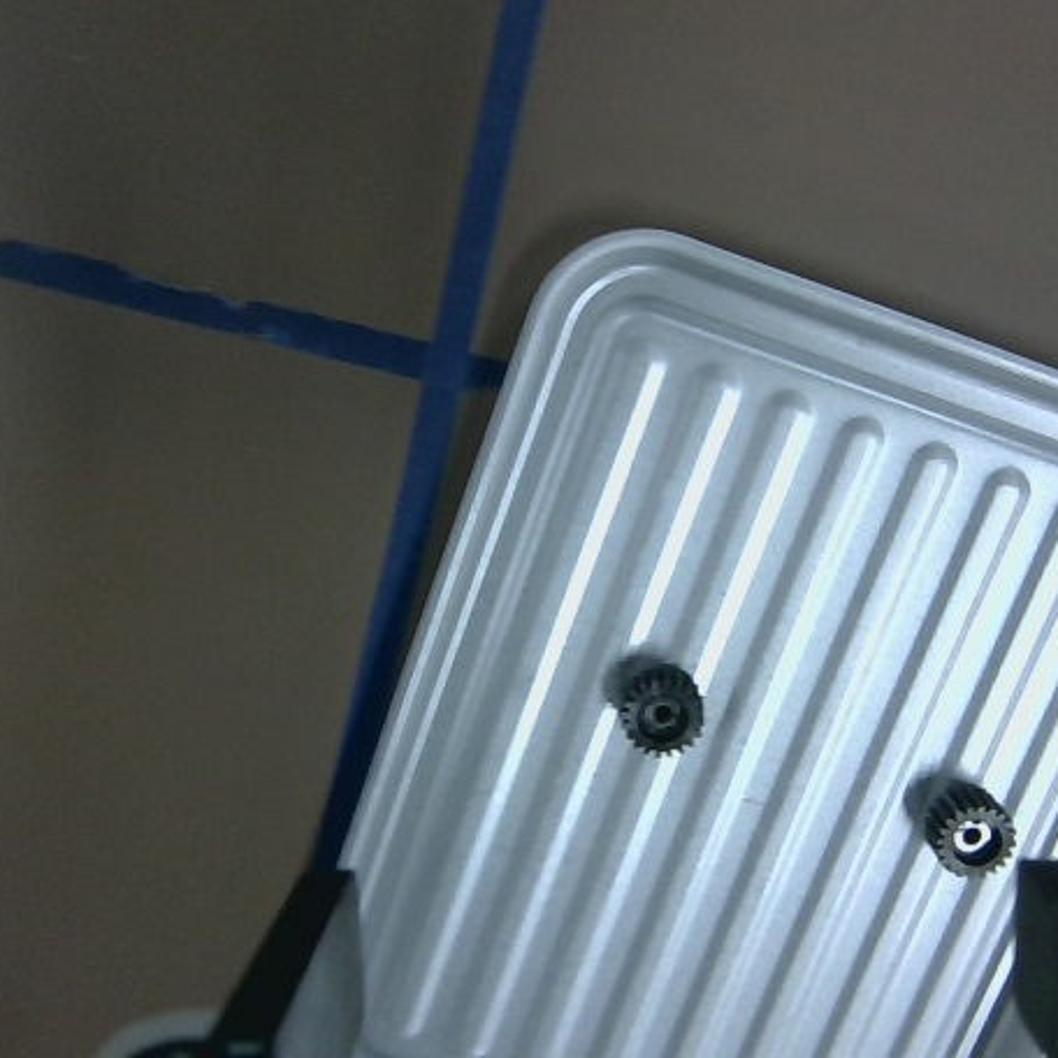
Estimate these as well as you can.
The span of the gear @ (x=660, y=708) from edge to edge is 22 millimeters.
